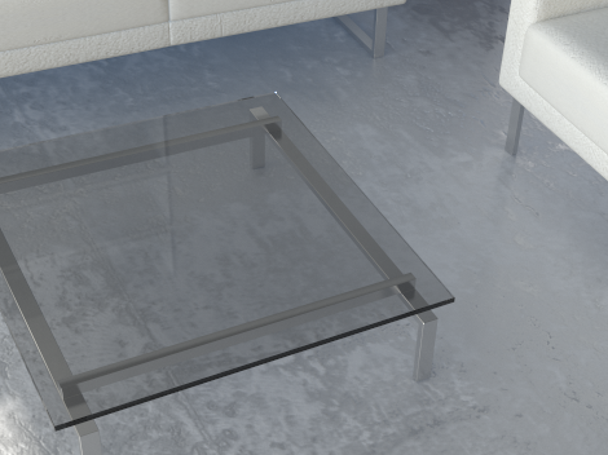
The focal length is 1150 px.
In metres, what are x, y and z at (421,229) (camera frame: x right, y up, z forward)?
(0.26, 0.00, 2.54)

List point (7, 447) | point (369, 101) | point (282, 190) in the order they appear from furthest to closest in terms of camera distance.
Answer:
point (369, 101)
point (282, 190)
point (7, 447)

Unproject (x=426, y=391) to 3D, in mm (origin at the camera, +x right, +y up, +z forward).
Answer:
(230, -309, 2144)

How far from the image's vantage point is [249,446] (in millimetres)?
2029

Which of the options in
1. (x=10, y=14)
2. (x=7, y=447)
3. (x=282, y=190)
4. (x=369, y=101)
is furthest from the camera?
(x=369, y=101)

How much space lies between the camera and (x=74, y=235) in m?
2.18

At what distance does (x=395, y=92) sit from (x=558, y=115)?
1.88 feet

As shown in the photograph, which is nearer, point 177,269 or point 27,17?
point 177,269

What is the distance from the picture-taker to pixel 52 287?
2.07 metres

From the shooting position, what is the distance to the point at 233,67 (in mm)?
3063

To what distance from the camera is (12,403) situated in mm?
2103

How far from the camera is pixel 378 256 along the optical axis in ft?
7.08

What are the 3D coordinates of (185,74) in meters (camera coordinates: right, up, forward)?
(-0.30, 0.39, 3.03)

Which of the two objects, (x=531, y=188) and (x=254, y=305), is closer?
(x=254, y=305)

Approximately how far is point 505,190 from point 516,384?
0.64m

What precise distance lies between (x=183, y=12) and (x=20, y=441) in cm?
116

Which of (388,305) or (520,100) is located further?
(520,100)

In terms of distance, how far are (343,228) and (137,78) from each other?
100cm

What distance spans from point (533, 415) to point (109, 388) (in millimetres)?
775

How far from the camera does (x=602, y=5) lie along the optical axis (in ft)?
8.59

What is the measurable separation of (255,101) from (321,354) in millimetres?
649

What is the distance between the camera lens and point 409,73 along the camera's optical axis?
308 centimetres

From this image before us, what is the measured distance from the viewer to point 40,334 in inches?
77.6
